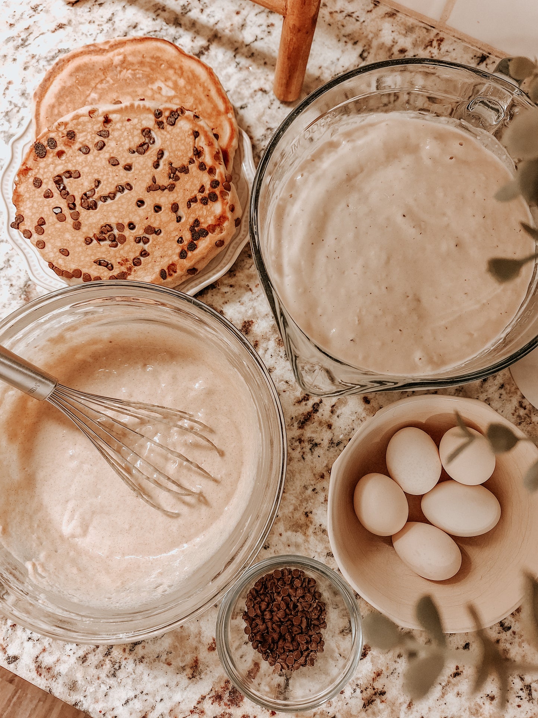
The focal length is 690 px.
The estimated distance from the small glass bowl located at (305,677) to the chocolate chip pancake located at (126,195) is 0.368 m.
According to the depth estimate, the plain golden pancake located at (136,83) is 0.505 m from the camera.
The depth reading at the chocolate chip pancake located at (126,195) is 0.493 m.
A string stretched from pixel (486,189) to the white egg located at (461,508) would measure 0.206 m.
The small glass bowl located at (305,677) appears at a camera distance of 0.496 m.
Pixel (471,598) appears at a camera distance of 0.462 m.
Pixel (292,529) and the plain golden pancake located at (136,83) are 0.345 m apart.
